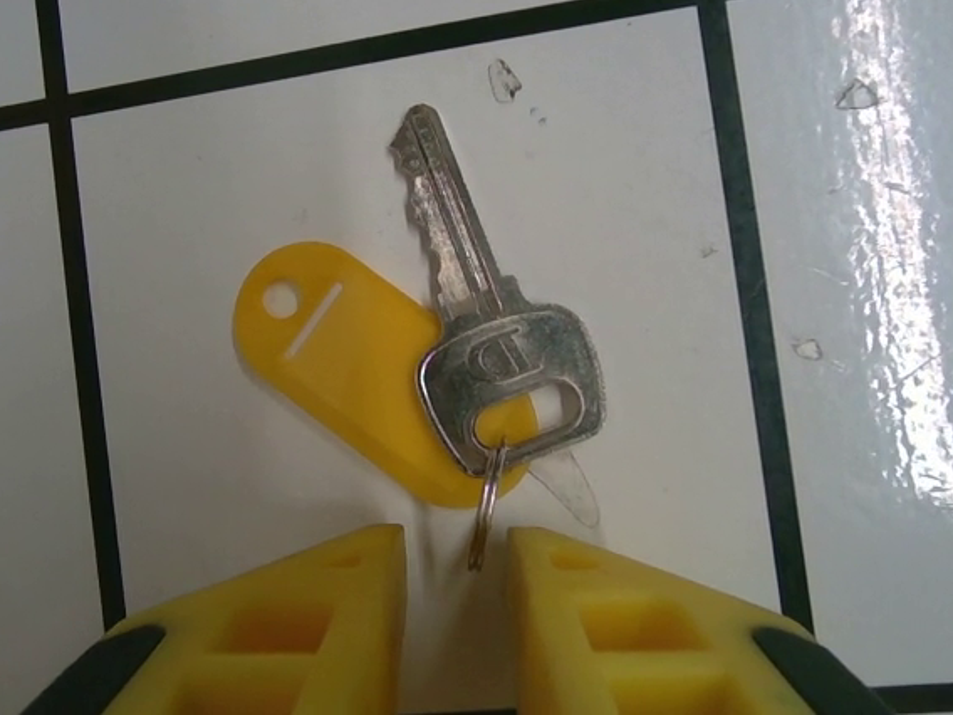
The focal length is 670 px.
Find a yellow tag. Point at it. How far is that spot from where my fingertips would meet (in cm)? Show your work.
Where the fingertips would meet: pixel (458, 557), depth ≈ 9.4 cm
Yellow tag: pixel (344, 353), depth ≈ 9.7 cm
Forward = object depth - fingertip depth = 9.7 - 9.4 = 0.3 cm
Right of the fingertips ≈ -1.6 cm
Down from the fingertips ≈ -2.9 cm
Total distance = √(forward² + right² + down²) = √(0.3² + (-1.6)² + (-2.9)²) = 3.3 cm
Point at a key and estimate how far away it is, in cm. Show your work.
Location: (505, 346)
Opposite edges: (405, 118), (540, 455)
Apparent span = √((540 - 405)² + (455 - 118)²) = 363 px
Actual span ≈ 5.2 cm
Distance = focal length · actual span / apparent span = 670 · 5.2 / 363 = 9.6 cm
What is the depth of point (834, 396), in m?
0.090
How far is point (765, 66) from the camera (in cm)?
9.1
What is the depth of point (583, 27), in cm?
9.5
